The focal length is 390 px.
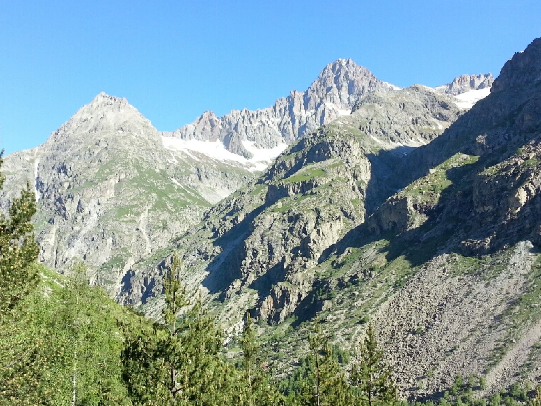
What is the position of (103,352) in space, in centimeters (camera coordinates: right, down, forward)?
(-1281, 1146, 2851)

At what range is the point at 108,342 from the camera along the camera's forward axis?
30.9 meters

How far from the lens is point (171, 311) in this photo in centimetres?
1878

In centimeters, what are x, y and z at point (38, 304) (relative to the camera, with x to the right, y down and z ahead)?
(-1918, 837, 3062)

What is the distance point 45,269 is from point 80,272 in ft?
90.4

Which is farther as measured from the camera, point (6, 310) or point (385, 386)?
point (385, 386)

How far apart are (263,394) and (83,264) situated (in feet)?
66.8

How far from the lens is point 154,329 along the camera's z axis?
18684 millimetres

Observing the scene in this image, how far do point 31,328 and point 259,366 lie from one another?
14.6m

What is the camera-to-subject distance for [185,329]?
19.4 m

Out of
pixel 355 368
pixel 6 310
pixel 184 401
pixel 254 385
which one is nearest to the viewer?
pixel 6 310

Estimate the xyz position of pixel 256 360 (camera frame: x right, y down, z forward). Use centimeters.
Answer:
(-97, 1089, 2636)

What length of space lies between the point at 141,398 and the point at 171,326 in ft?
11.4

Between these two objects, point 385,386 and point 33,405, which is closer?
point 33,405

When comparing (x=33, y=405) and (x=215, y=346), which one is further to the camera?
(x=215, y=346)

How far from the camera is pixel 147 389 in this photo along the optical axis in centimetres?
1686

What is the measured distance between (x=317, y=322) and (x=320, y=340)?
1.97 meters

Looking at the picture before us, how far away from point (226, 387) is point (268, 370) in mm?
7724

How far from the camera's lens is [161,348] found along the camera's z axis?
18.0 meters

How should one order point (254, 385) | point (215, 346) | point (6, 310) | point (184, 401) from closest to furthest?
point (6, 310), point (184, 401), point (215, 346), point (254, 385)

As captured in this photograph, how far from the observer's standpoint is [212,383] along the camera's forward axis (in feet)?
59.9

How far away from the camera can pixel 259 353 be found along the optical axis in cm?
2832

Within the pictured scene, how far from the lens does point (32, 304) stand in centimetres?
2818
